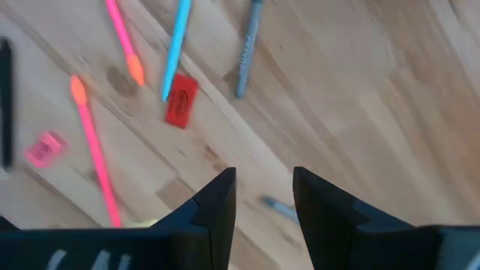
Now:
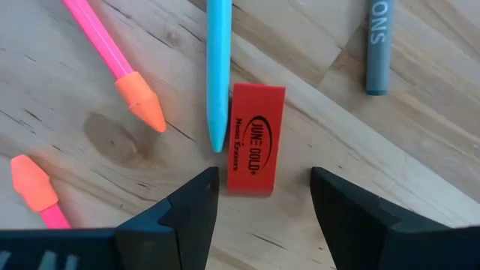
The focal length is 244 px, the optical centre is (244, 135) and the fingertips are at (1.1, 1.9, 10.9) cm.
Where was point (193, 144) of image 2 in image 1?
[153, 93]
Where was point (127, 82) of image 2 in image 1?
[131, 59]
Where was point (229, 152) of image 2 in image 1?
[168, 102]
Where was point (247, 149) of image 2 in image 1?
[176, 103]
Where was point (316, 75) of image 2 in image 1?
[215, 79]
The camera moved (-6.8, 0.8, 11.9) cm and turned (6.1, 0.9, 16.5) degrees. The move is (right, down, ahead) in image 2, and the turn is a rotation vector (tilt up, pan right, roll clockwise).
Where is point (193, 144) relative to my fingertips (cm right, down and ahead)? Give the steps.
Match in image 1: (153, 93)
Lens distortion: small
Without the rotation = (153, 93) rotated by (-6.1, -0.9, -16.5) degrees = (145, 147)
Parallax in x = 145 - 193 = -48 px
Pixels from centre = 145 - 244 = -99 px
Depth = (focal length * move right - pixels from centre * move ahead) / parallax = (244 * (-6.8) - (-99) * 11.9) / (-48) = (-1659.2 - (-1178.1)) / (-48) = -481.1 / (-48) = 10.0 cm
Right of the camera = (x - centre x) * depth / focal length = (193 - 244) * 10.0 / 244 = -2.1 cm
Down from the camera = (y - centre y) * depth / focal length = (144 - 135) * 10.0 / 244 = 0.4 cm
Offset = (right, down, depth) - fingertips = (-2.1, 0.4, 10.0) - (1.1, 1.9, 10.9) = (-3.2, -1.5, -0.9) cm
Would the fingertips close on that exact spot? maybe
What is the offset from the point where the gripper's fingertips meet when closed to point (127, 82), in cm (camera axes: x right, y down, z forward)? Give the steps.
Match in image 1: (131, 59)
Lens distortion: small
Without the rotation = (131, 59) rotated by (-6.1, -0.9, -16.5) degrees = (116, 121)
Parallax in y = 121 - 82 = 39 px
Pixels from centre = 121 - 135 = -14 px
Depth = (focal length * move down - pixels from centre * move ahead) / parallax = (244 * 0.8 - (-14) * 11.9) / 39 = (195.2 - (-166.6)) / 39 = 361.8 / 39 = 9.3 cm
Right of the camera = (x - centre x) * depth / focal length = (127 - 244) * 9.3 / 244 = -4.5 cm
Down from the camera = (y - centre y) * depth / focal length = (82 - 135) * 9.3 / 244 = -2.0 cm
Offset = (right, down, depth) - fingertips = (-4.5, -2.0, 9.3) - (1.1, 1.9, 10.9) = (-5.6, -3.9, -1.6) cm
Would the fingertips close on that exact spot? no
